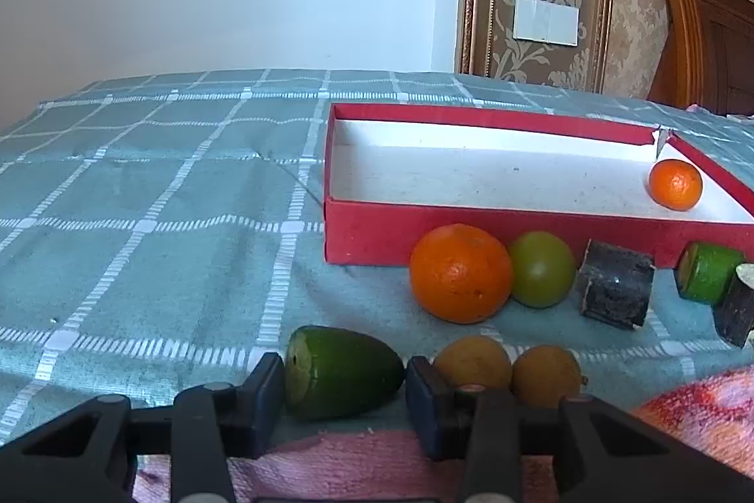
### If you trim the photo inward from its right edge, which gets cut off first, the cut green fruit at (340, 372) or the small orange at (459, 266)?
the small orange

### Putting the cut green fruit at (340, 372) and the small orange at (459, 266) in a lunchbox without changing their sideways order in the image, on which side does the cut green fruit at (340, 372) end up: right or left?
left

